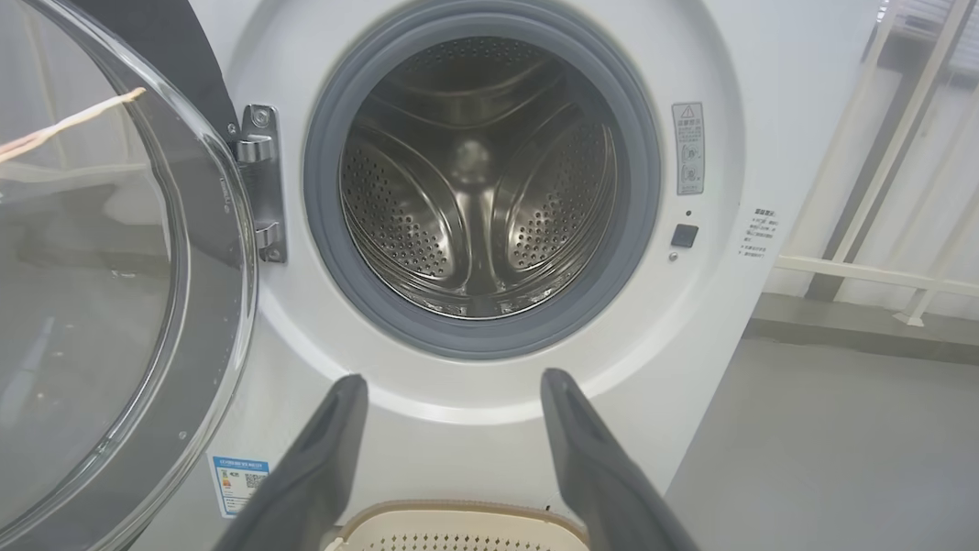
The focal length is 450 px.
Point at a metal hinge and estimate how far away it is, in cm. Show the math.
Position in the image: (257, 147)
Edge pixels: (252, 104), (267, 260)
Apparent size = √((267 - 252)² + (260 - 104)²) = 157 px
Real size ≈ 13.8 cm
Depth = focal length × real size / apparent size = 450 × 13.8 / 157 = 39.6 cm
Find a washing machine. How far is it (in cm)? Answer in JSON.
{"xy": [460, 195], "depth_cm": 75.1}
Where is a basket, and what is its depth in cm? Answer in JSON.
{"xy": [403, 532], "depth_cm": 52.6}
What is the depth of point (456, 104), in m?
0.680
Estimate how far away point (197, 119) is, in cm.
22.7
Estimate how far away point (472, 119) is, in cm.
69.1
